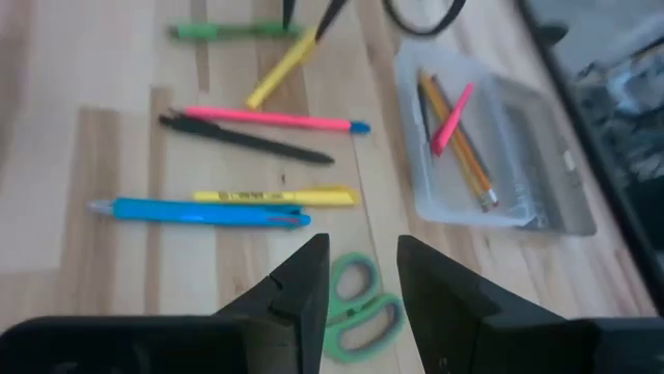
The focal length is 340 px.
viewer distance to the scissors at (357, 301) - 25.9 centimeters.
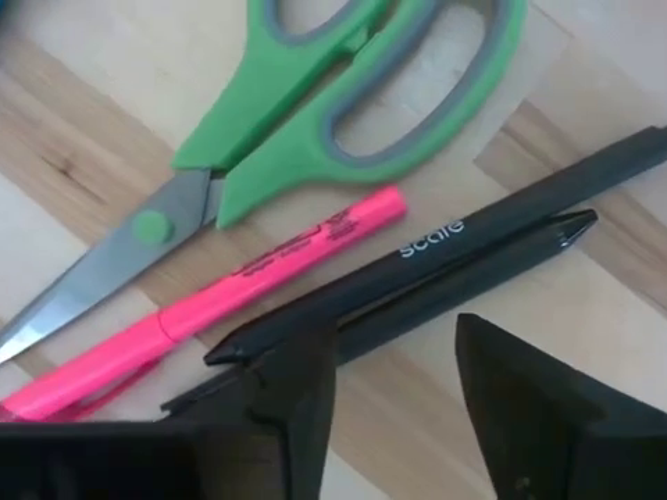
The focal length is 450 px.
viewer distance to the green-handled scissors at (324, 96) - 11.8 centimeters.
